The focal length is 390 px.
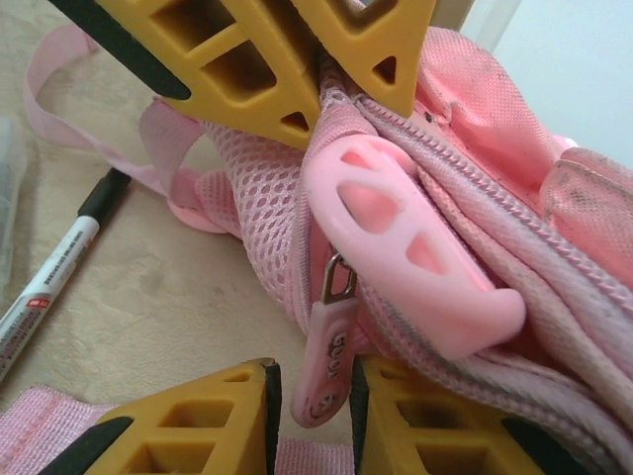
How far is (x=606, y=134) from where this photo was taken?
476mm

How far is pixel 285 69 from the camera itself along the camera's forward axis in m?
0.070

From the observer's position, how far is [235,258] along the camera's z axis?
7.70 inches

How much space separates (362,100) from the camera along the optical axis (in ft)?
0.256

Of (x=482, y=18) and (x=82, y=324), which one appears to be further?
(x=482, y=18)

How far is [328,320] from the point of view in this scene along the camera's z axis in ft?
0.249

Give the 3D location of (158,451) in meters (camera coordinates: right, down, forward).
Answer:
(-0.024, 0.033, 0.059)

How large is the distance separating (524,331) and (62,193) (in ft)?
0.692

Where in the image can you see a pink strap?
(89, 139)

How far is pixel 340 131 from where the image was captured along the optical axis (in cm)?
7.2

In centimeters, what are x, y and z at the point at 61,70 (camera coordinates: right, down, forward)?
(-18.9, -12.3, 28.9)

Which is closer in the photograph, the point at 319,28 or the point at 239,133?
the point at 319,28

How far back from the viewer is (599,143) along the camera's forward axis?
0.483 metres

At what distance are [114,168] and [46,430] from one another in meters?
0.140

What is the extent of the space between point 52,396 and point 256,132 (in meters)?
0.112

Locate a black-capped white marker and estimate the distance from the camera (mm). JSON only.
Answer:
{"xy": [57, 269], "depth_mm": 155}

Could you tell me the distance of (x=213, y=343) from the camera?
156 mm

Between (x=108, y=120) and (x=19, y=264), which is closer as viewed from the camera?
(x=19, y=264)

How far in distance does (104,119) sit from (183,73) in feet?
0.739
